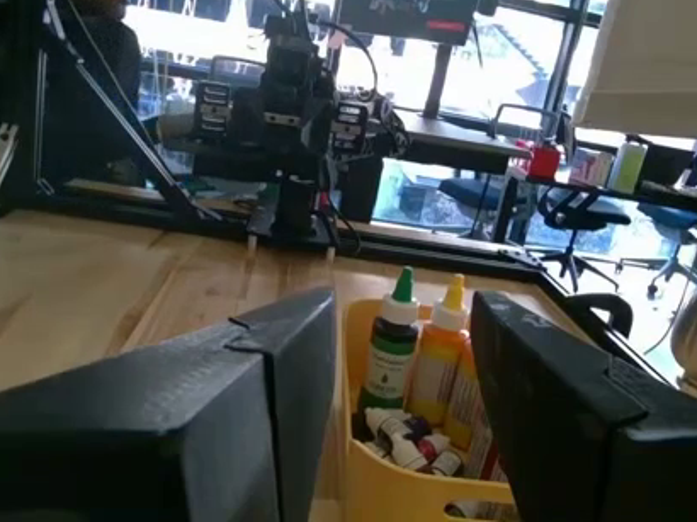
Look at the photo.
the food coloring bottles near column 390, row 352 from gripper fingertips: 12 in
